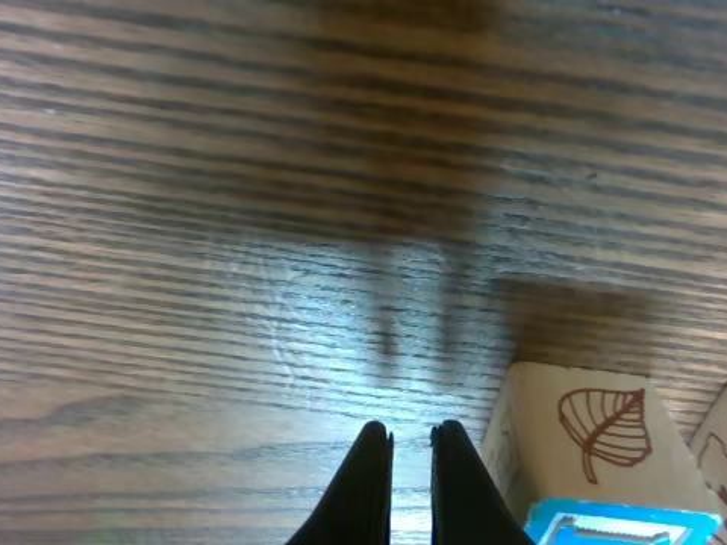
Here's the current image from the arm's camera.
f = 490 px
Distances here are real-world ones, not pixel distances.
The point at (676, 377) from the point at (100, 58), distance? Tell me briefly.
approx 11.8 centimeters
how far away is the point at (577, 221) from the camera in this shot
Tell me briefly.
8.0 centimeters or so.
camera to the point at (100, 58) distance pls
Tell me briefly.
Approximately 7.5 centimeters.
Can you tell how far the point at (468, 173) is from the camera? Tell me briefly.
Close to 7.8 centimeters.
What depth would a depth sensor at the camera report for the point at (676, 377)? Tell me briefly.
9.6 centimeters.
